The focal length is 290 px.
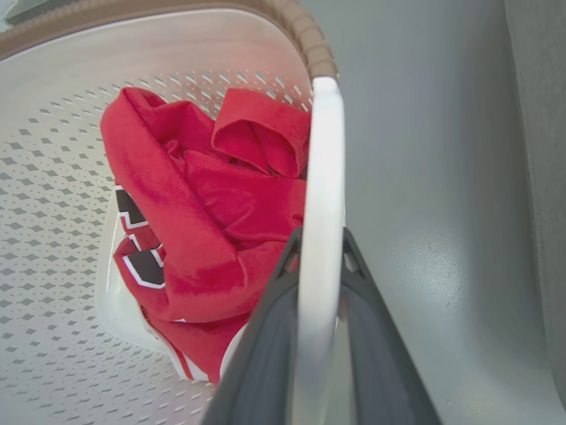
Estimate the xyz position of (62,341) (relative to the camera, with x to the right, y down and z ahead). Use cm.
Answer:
(-18.6, 10.9, 25.4)

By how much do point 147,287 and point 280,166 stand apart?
11.2 cm

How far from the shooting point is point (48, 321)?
0.260 m

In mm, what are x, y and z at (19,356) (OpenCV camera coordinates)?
(-198, 108, 225)

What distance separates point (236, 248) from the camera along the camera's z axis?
6.92 inches

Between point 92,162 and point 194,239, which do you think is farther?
point 92,162

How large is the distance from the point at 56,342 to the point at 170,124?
8.39 inches

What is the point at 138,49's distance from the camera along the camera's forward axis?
0.545ft

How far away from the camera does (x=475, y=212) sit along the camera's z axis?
0.209 metres

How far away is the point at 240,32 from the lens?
0.138 meters

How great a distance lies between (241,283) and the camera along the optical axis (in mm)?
162

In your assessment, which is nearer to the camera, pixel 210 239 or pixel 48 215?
pixel 210 239

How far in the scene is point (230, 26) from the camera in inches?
5.35

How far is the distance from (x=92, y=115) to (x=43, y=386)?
199 mm

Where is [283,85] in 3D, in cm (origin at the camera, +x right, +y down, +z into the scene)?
(0.0, -7.2, 16.3)

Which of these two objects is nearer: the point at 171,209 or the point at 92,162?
the point at 171,209

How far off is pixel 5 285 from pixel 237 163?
224mm

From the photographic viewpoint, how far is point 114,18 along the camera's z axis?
14.4cm

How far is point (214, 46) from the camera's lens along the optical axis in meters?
0.155

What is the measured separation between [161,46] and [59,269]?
23.5 cm

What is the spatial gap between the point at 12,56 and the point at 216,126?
128 millimetres
